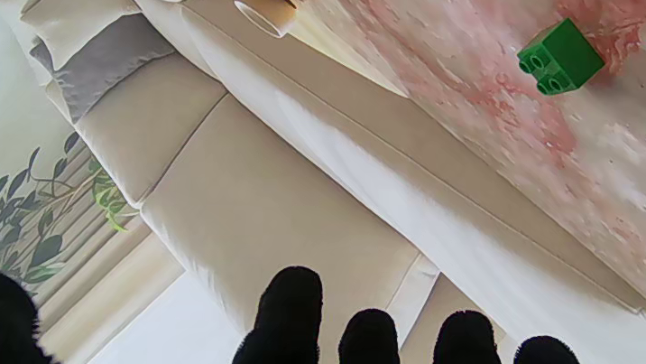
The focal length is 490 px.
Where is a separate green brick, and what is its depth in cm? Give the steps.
Position in the image: (558, 58)
Edges: (538, 34), (579, 86)
Span in the image = √((579 − 538)² + (86 − 34)²) = 66 px
Real span ≈ 3.4 cm
Depth = focal length × real span ÷ span in the image = 490 × 3.4 ÷ 66 = 25.2 cm
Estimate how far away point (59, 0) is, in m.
0.888
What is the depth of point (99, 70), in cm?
78.5
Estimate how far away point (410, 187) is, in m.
0.578
